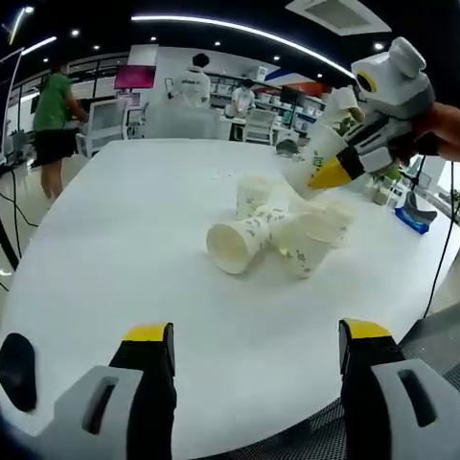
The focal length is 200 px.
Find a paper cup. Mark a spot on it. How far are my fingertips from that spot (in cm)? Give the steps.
Where the fingertips would meet: pixel (252, 307), depth ≈ 12.4 cm
Paper cup: pixel (234, 243), depth ≈ 27.2 cm
Forward = object depth - fingertip depth = 27.2 - 12.4 = 14.8 cm
Right of the fingertips ≈ -2.7 cm
Down from the fingertips ≈ -3.1 cm
Distance = √(forward² + right² + down²) = √(14.8² + (-2.7)² + (-3.1)²) = 15.4 cm
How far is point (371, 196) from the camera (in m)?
0.778
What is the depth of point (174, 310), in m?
0.217
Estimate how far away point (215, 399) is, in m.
0.142
